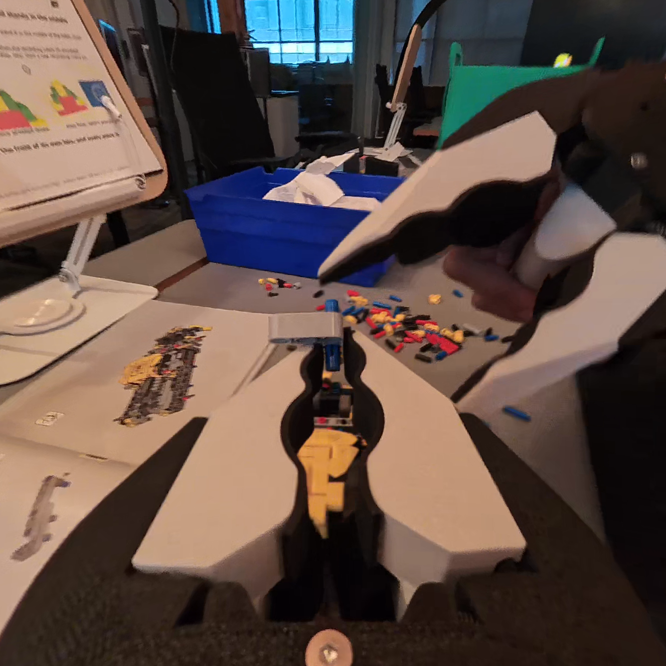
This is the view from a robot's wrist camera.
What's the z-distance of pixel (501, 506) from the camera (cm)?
7.0
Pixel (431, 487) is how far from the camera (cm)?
7.4
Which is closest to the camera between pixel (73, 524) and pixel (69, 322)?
pixel (73, 524)
